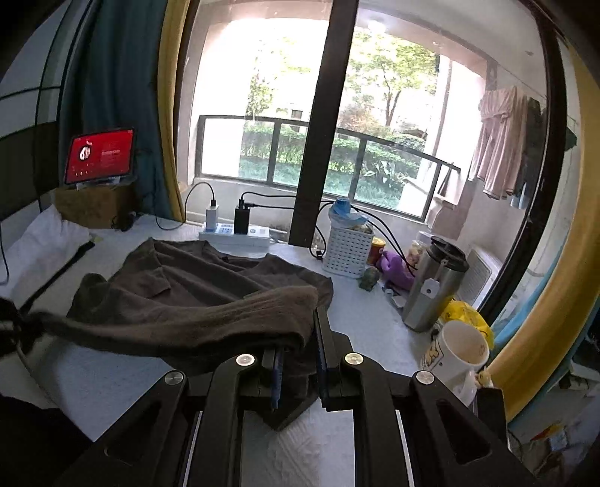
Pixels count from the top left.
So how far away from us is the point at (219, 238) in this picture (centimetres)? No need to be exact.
57 cm.
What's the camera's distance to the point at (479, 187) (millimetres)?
1553 mm.
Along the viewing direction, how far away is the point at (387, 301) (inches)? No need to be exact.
18 in.
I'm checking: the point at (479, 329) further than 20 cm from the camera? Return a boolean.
True
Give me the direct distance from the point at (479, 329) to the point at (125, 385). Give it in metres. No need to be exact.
0.60 m.
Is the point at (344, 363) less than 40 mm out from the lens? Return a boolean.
False
